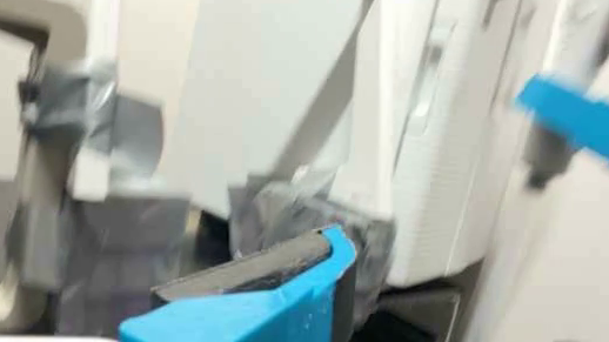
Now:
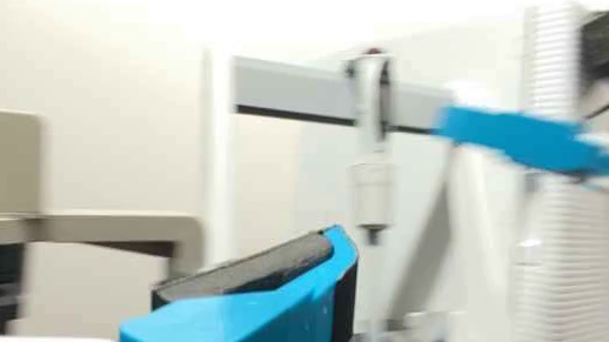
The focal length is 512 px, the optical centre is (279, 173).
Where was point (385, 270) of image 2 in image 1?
[277, 131]
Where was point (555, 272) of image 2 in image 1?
[437, 143]
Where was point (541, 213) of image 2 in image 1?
[436, 84]
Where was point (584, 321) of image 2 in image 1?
[450, 192]
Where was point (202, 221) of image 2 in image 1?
[87, 15]
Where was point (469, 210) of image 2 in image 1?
[371, 72]
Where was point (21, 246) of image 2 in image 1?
out of view
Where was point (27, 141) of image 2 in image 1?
out of view
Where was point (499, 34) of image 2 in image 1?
out of view
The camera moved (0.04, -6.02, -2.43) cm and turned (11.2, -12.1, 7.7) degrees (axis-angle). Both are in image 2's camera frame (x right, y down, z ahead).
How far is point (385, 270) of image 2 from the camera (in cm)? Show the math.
Same point in image 1: (277, 131)
Lens distortion: small
Corrected for the turn = (277, 131) rotated by (-11.2, 12.1, -7.7) degrees = (388, 225)
Shift in y = 225 - 270 = -45 px
Pixels from centre = 225 - 173 = 52 px
Depth = (focal length * move down - pixels from centre * move ahead) / shift = (512 * (-6.02) - 52 * (-2.43)) / (-45) = (-3082.24 - (-126.36)) / (-45) = -2955.88 / (-45) = 65.7 cm
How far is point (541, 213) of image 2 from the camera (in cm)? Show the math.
Same point in image 1: (436, 84)
Lens distortion: small
Corrected for the turn = (436, 84) rotated by (-11.2, 12.1, -7.7) degrees = (552, 152)
Shift in y = 152 - 213 = -61 px
Pixels from centre = 152 - 173 = -21 px
Depth = (focal length * move down - pixels from centre * move ahead) / shift = (512 * (-6.02) - (-21) * (-2.43)) / (-61) = (-3082.24 - 51.03) / (-61) = -3133.27 / (-61) = 51.4 cm
